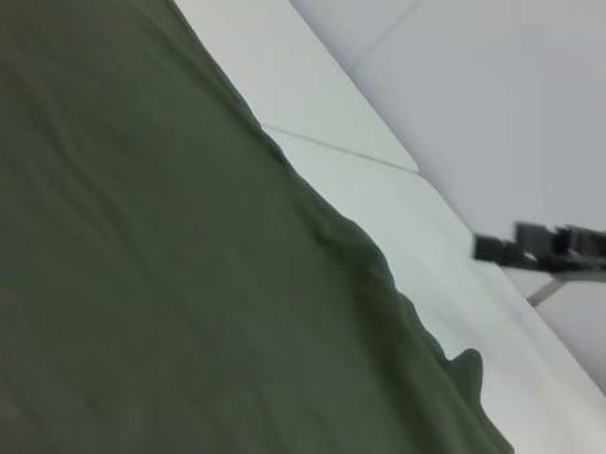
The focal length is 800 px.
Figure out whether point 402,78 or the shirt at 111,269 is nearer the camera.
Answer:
the shirt at 111,269
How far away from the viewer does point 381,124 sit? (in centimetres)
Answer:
102 cm
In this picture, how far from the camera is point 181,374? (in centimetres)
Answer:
36 cm
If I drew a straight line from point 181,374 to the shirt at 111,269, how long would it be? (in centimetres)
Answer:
6 cm
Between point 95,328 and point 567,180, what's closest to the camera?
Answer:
point 95,328
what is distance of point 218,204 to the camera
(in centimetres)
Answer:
51 cm
